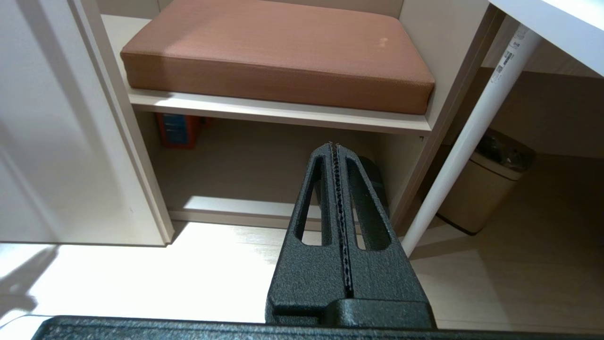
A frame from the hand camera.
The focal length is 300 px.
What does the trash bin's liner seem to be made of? The liner looks like thin, dark plastic.
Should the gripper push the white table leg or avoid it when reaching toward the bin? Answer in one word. Avoid
Guess how far the cushioned bench at (x=278, y=52) is from the lens. [cm] Digits only. 67.2
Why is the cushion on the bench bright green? It isn't green; it's reddish-brown.
What's the distance from my viewpoint to point (x=167, y=251) in cm? Digits only. 85.9
Of point (x=473, y=31) and point (x=392, y=150), which is a longer way from the camera? point (x=392, y=150)
